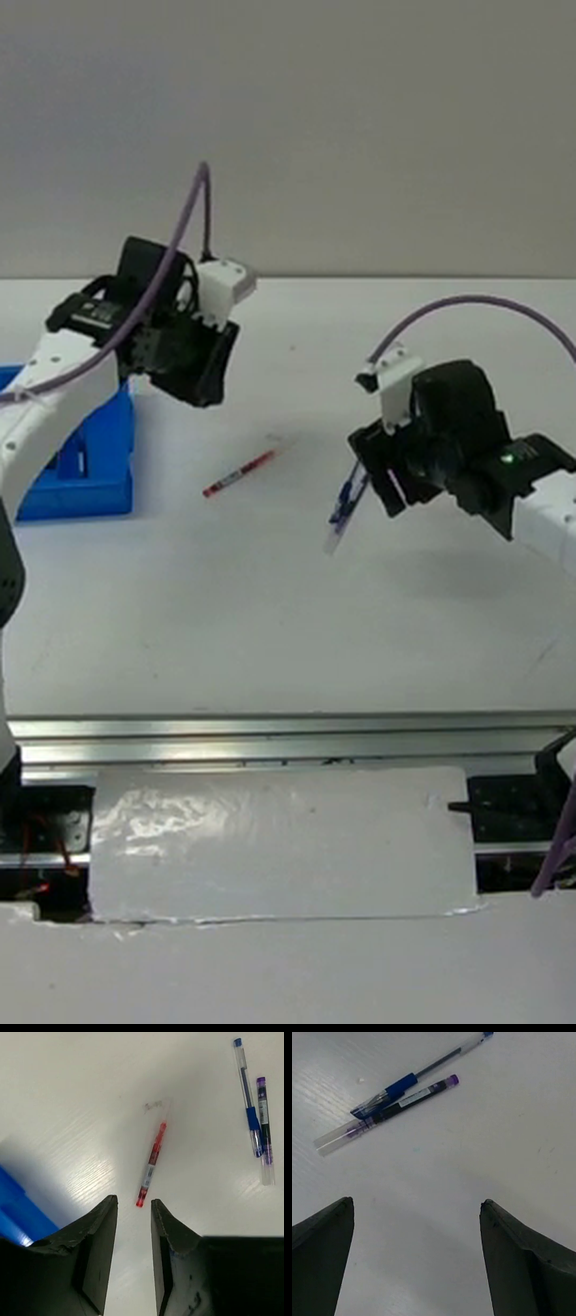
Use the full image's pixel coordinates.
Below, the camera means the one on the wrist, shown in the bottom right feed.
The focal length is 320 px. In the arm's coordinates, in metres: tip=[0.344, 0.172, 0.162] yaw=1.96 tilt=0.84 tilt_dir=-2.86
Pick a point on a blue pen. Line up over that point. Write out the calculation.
Blue pen: pixel (419, 1072)
Going straight down, the gripper lands at: (404, 1180)
Error right in the image ≈ 0.014 m
Error up in the image ≈ 0.098 m
Image right, in the arm's axes = (cos(yaw), sin(yaw)) = (cos(1.96), sin(1.96)) = (-0.379, 0.925)
Image up, in the arm's axes = (-sin(yaw), cos(yaw)) = (-0.925, -0.379)
Move = error right × image right + error up × image up = 0.014 × (-0.379, 0.925) + 0.098 × (-0.925, -0.379) = (-0.096, -0.024) m
Target = tip + move = (0.344, 0.172) + (-0.096, -0.024) = (0.248, 0.148) m
Distance to move = √((-0.096)² + (-0.024)²) = 0.099 m
Already lined up (within 0.02 m)? 0.099 ≥ 0.02, so no
